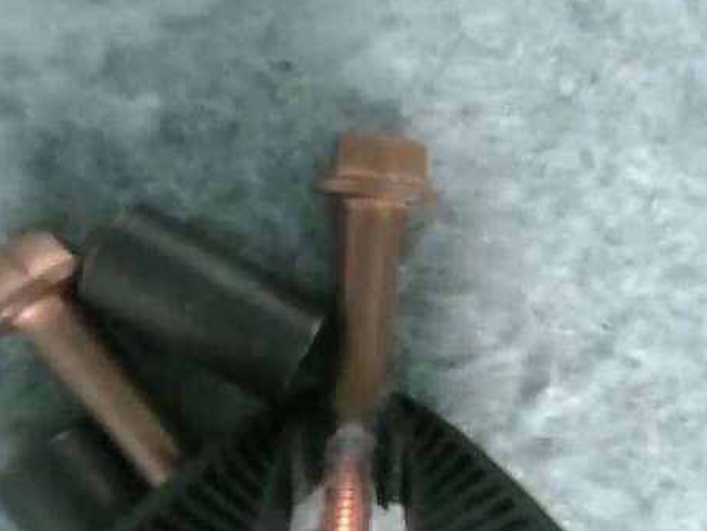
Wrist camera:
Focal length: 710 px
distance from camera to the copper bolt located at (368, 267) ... 10.1 centimetres.
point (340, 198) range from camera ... 10.6 centimetres.
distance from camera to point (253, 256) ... 10.7 centimetres.
